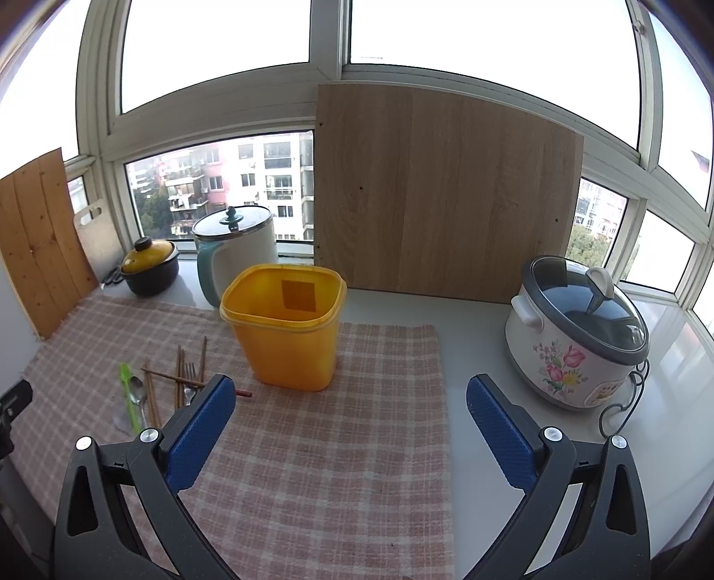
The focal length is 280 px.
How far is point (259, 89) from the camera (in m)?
0.413
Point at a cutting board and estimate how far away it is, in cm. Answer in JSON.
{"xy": [437, 190], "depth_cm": 46.0}
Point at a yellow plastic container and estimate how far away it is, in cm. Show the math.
Pixel: (281, 311)
Edges: (271, 384), (287, 264)
Apparent span = √((287 - 271)² + (384 - 264)²) = 121 px
Physical span ≈ 16.8 cm
Distance from the camera = focal length · physical span / apparent span = 280 · 16.8 / 121 = 38.9 cm
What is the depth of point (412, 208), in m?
0.482
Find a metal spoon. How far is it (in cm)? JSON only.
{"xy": [137, 391], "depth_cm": 32.3}
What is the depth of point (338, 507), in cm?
23.7
